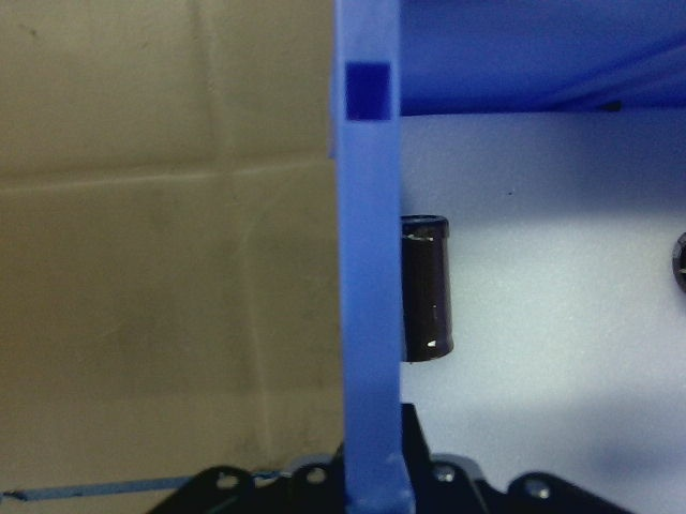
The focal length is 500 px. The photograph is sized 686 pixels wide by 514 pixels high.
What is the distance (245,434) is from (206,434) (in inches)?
1.11

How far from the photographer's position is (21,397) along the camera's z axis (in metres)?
0.342

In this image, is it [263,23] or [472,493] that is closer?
[472,493]

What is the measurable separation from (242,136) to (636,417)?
0.323m

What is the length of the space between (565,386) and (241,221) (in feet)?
0.794

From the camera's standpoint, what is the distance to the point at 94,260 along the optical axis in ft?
1.090

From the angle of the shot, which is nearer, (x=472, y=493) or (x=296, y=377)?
(x=472, y=493)

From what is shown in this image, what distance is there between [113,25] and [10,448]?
30.1cm

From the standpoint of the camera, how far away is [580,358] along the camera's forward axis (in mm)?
326

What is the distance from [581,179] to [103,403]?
0.348 m

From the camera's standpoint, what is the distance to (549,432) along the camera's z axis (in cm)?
33.5

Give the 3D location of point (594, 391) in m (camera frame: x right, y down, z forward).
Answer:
(0.165, 0.090, 0.331)

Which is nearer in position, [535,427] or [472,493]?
[472,493]

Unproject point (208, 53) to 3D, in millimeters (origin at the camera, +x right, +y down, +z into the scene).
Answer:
(-89, -130, 316)

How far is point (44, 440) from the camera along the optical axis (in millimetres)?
347

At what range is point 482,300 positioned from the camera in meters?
0.318

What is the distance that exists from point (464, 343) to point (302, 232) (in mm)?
129

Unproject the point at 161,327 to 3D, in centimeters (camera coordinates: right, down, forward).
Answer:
(-12.6, 4.8, 33.5)

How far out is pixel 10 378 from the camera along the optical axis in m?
0.345

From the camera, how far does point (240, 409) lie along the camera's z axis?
0.349 metres

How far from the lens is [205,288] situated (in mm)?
337
